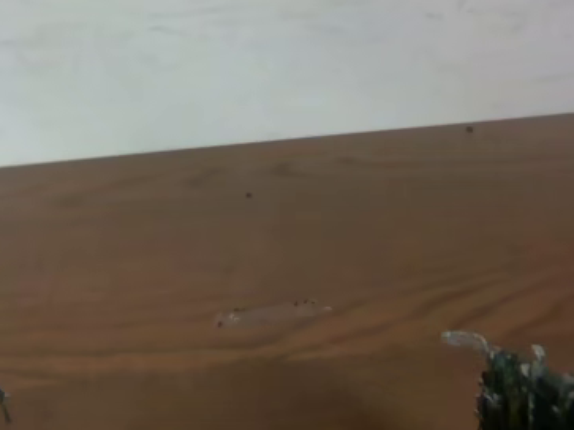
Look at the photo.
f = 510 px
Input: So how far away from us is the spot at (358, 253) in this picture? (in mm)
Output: Roughly 420 millimeters.
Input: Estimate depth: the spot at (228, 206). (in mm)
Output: The camera is 482 millimeters from the spot at (228, 206).
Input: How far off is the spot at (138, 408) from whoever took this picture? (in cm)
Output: 28.6 centimeters or so.
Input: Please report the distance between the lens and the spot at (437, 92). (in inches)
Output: It's 24.0 inches away.
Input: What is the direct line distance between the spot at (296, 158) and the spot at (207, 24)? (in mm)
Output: I'd say 169 millimeters.
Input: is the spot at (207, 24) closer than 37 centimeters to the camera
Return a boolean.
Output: false
